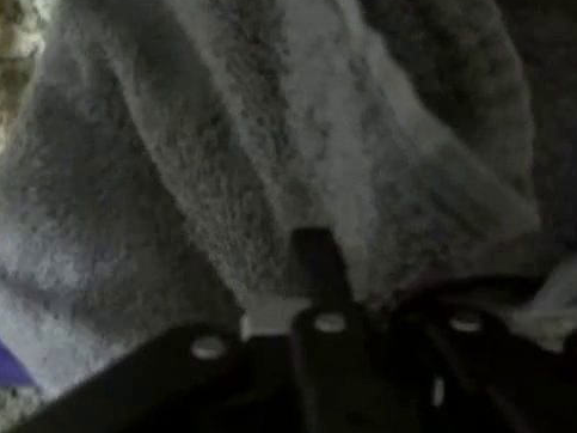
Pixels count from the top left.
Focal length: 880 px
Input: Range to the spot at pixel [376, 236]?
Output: 0.174 metres from the camera.
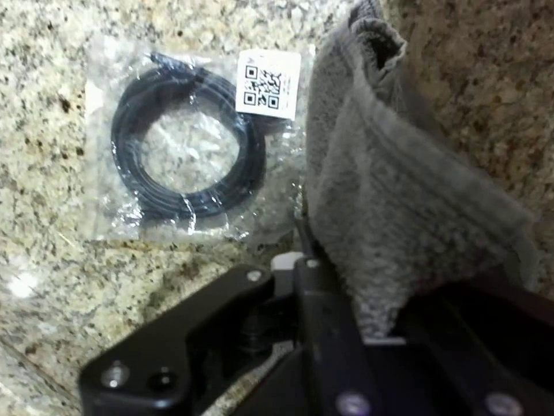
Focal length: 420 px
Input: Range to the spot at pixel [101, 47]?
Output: 0.358 metres from the camera.
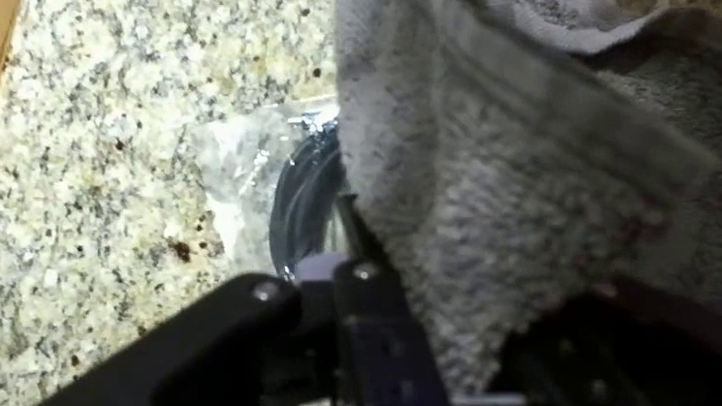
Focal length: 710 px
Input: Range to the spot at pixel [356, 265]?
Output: 0.133 metres from the camera.
